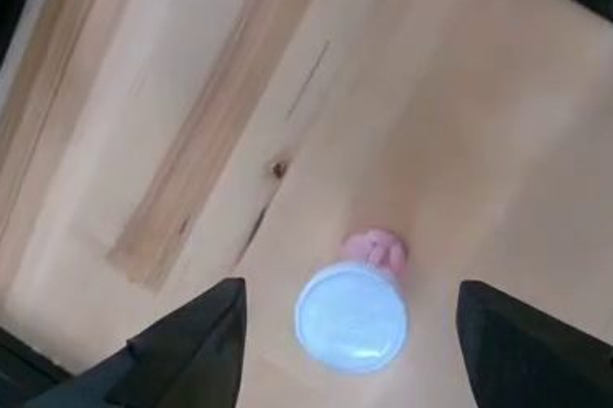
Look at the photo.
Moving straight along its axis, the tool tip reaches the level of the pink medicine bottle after 0.011 m.
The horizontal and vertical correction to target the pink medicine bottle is 0.002 m left and 0.008 m down.
